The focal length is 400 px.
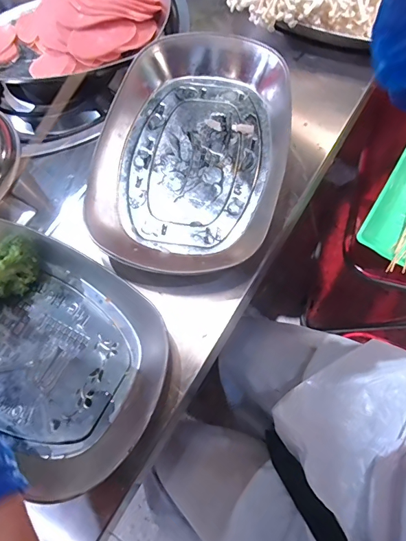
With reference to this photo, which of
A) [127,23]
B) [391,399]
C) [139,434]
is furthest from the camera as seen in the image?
[391,399]

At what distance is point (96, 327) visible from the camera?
31.6 cm

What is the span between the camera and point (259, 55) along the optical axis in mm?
375

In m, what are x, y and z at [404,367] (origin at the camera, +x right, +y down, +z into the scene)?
(0.243, 0.117, 0.479)

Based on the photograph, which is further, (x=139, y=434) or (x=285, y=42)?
(x=285, y=42)

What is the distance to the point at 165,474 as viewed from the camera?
1.790 ft

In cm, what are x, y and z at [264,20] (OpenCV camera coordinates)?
(6.1, -24.7, 38.9)

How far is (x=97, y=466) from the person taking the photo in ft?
0.856

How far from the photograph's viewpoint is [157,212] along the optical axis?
0.346 metres

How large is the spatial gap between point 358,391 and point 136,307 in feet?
1.016

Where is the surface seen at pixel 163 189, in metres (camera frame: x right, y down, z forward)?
(-0.035, -0.072, 0.355)

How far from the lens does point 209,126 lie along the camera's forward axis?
1.236 feet

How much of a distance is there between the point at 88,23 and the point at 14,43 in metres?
0.113

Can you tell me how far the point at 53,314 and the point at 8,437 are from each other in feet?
0.306

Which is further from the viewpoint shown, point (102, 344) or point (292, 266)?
point (292, 266)

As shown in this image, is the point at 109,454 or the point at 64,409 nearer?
the point at 109,454

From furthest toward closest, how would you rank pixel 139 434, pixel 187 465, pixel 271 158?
pixel 187 465, pixel 271 158, pixel 139 434

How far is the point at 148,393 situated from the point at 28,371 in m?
0.102

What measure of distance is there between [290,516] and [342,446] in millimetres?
99

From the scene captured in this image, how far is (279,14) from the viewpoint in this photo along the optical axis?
0.382 m

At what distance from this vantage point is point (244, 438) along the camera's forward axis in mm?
569

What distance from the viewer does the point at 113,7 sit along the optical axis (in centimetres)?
40.0
